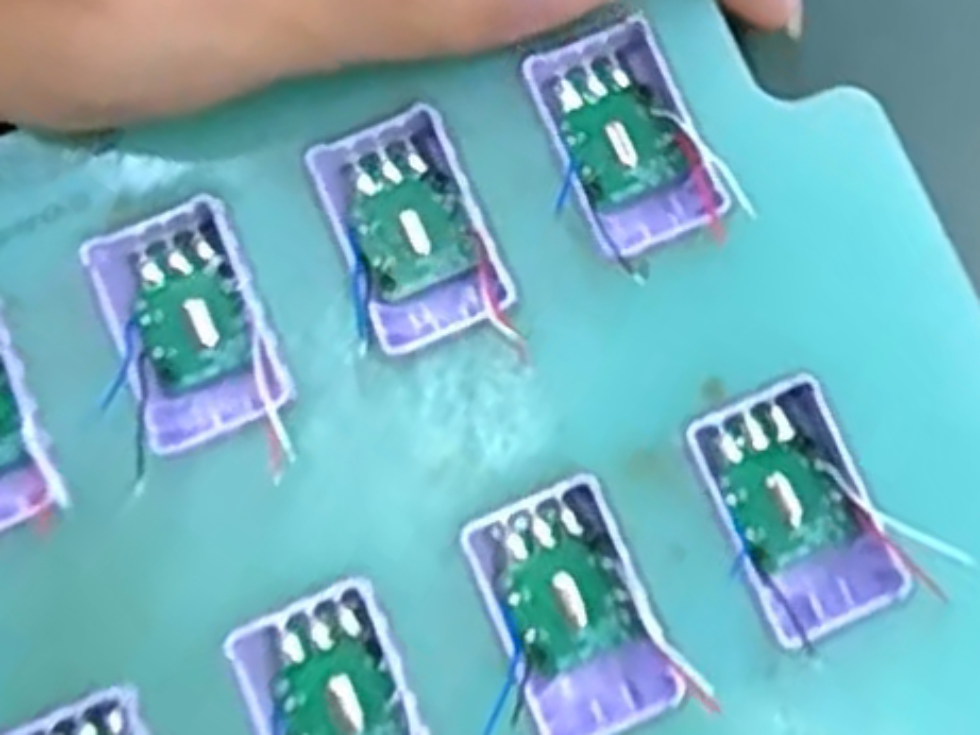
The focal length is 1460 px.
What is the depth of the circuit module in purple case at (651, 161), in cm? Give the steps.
Edge pixels: (527, 53), (646, 268)
Real size ≈ 3.5 cm
Apparent size = √((646 − 527)² + (268 − 53)²) = 246 px
Distance = focal length × real size ÷ apparent size = 1460 × 3.5 ÷ 246 = 20.8 cm
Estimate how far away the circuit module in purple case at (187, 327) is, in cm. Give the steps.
Edge pixels: (191, 198), (287, 459)
Real size ≈ 3.8 cm
Apparent size = √((287 − 191)² + (459 − 198)²) = 278 px
Distance = focal length × real size ÷ apparent size = 1460 × 3.8 ÷ 278 = 20.0 cm
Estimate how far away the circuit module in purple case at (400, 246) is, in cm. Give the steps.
Edge pixels: (374, 124), (447, 340)
Real size ≈ 3.2 cm
Apparent size = √((447 − 374)² + (340 − 124)²) = 228 px
Distance = focal length × real size ÷ apparent size = 1460 × 3.2 ÷ 228 = 20.5 cm
